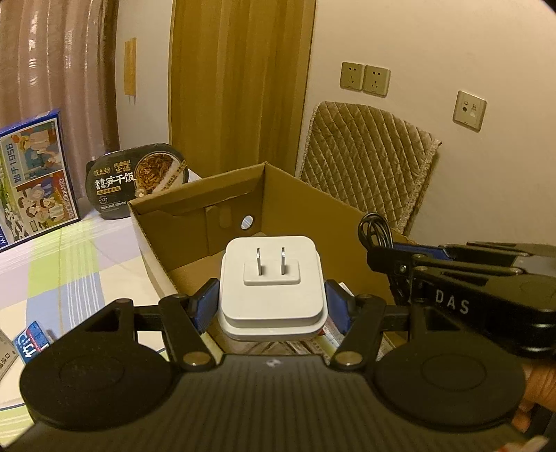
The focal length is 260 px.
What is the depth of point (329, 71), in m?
0.75
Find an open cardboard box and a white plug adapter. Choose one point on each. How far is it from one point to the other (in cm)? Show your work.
Open cardboard box: pixel (195, 202), depth ≈ 33.0 cm
White plug adapter: pixel (271, 288), depth ≈ 13.1 cm
Gap across the image ≈ 11.7 cm
Depth gap = 33.0 - 13.1 = 19.9 cm
Straight-line distance = √(gap across the image² + depth gap²) = √(11.7² + 19.9²) = 23.1 cm
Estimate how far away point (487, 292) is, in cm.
7.4
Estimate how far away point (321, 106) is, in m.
0.77
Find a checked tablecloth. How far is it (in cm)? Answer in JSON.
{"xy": [62, 265], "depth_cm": 32.6}
